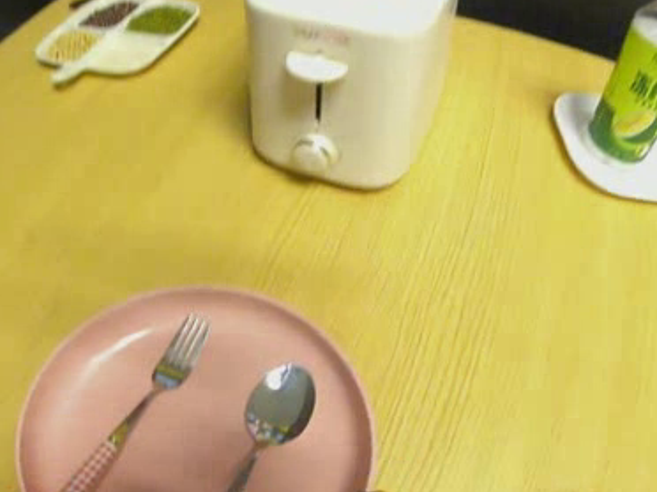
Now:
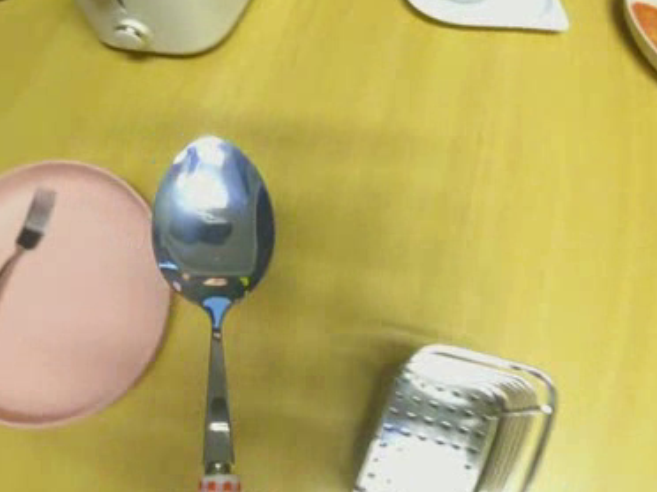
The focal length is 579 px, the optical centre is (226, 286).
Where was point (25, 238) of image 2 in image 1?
[168, 372]
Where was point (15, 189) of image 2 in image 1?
[166, 310]
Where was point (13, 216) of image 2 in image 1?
[158, 342]
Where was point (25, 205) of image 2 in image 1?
[174, 332]
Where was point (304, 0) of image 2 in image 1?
[473, 147]
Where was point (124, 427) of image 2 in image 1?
out of view
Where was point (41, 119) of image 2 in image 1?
[181, 226]
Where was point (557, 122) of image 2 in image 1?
out of view
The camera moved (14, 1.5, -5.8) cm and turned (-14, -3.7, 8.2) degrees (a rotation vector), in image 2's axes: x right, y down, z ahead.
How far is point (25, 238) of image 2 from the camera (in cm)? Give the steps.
In image 1: (168, 372)
Lens distortion: too large to triangulate
Depth ~ 41.7 cm
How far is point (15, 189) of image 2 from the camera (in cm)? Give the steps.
In image 1: (166, 310)
Lens distortion: too large to triangulate
Depth ~ 42.2 cm
